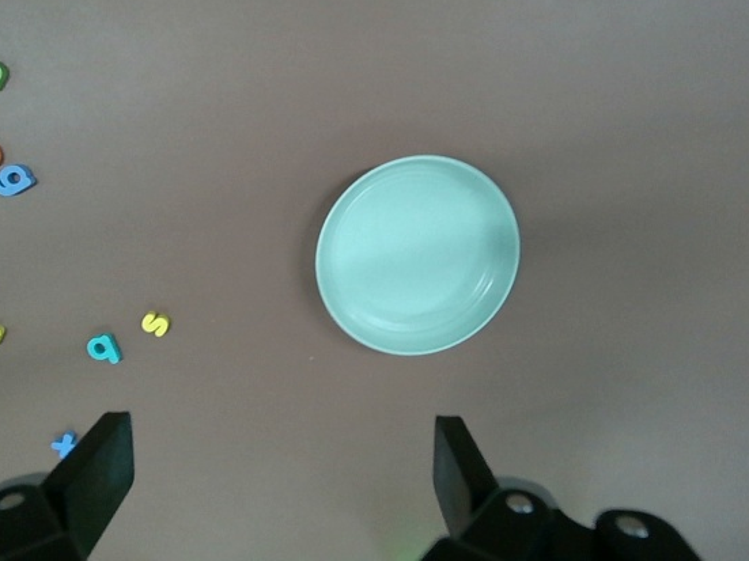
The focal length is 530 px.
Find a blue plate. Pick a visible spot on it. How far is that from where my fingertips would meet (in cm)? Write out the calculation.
Where the fingertips would meet: at (288, 428), depth ≈ 16.4 cm
Blue plate: at (417, 249), depth ≈ 51.9 cm
Forward = object depth - fingertip depth = 51.9 - 16.4 = 35.5 cm
Right of the fingertips ≈ 10.5 cm
Down from the fingertips ≈ -4.8 cm
Straight-line distance = √(forward² + right² + down²) = √(35.5² + 10.5² + (-4.8)²) = 37.3 cm
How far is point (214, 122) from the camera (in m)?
0.478
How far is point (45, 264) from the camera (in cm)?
49.9
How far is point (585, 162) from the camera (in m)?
0.515
